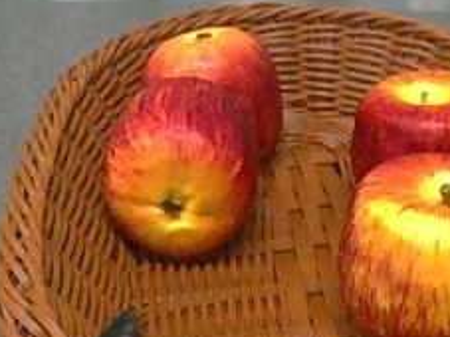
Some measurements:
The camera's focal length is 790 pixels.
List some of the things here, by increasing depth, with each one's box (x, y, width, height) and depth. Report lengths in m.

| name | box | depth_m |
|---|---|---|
| red apple | [105, 77, 153, 181] | 0.310 |
| red apple | [145, 26, 138, 133] | 0.375 |

